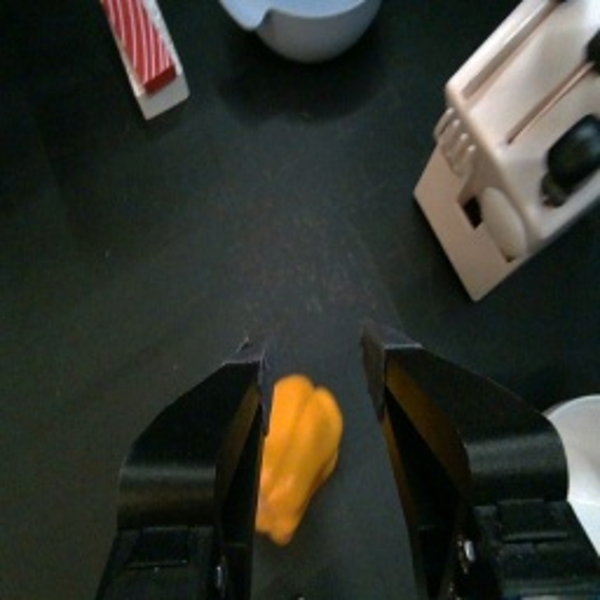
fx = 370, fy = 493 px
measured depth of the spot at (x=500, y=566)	6 centimetres
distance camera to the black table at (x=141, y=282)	24 centimetres
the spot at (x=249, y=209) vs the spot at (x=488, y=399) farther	The spot at (x=249, y=209)
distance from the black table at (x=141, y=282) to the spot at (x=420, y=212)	19 centimetres
